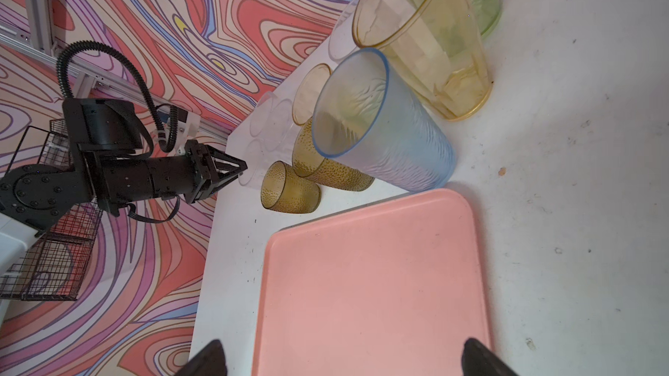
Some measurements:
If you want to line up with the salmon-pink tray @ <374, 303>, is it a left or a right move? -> Hmm, right.
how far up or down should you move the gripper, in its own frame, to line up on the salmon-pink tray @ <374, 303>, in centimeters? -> The gripper should go 13.9 centimeters down.
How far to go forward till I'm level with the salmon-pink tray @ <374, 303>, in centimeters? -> About 16.0 centimeters along the axis.
